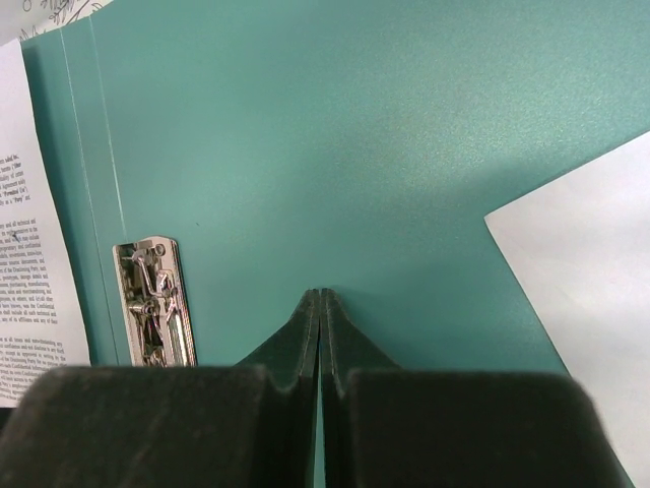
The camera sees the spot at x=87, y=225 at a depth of 0.20 meters.
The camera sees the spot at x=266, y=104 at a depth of 0.15 meters.
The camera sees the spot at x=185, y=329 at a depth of 0.18 meters.
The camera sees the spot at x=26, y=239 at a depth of 0.23 meters.
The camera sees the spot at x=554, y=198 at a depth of 0.12 meters.
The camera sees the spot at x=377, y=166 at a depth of 0.14 meters.
